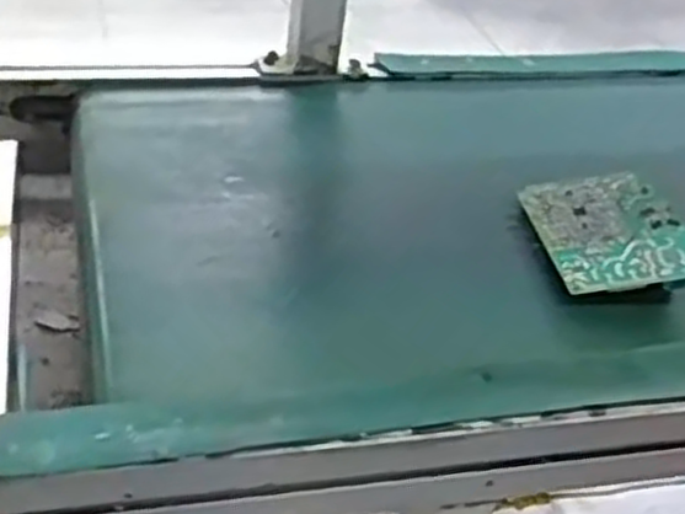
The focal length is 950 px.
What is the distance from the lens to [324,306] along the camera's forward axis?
1.965 feet

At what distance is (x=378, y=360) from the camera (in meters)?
0.552

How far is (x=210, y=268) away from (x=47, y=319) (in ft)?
0.641

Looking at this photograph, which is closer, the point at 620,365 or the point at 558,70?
the point at 620,365

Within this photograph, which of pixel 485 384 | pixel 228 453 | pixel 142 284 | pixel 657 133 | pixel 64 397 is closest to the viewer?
pixel 228 453

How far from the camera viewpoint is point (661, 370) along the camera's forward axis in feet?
1.869

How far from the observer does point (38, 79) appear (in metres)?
0.786

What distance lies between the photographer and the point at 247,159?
72.9 cm

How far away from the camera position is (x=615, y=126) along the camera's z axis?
874mm

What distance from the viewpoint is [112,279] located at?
60.7 cm

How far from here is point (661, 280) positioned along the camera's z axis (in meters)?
0.622

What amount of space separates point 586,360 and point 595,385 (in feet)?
0.071

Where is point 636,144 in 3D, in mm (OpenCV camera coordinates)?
(264, -101, 868)

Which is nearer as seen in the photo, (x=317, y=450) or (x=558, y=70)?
(x=317, y=450)

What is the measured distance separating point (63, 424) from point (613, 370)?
1.015ft

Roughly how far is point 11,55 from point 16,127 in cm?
188.5

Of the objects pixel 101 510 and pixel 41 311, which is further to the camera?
pixel 41 311

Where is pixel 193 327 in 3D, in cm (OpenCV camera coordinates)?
(-8.9, 4.3, 57.0)

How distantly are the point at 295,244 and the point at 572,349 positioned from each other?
0.636 feet

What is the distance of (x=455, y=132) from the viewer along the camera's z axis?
0.804 metres

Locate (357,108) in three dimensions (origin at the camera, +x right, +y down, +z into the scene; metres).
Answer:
(0.013, -0.127, 0.816)

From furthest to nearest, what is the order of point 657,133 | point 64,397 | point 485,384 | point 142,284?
point 657,133
point 64,397
point 142,284
point 485,384

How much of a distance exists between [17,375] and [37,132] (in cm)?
23.3
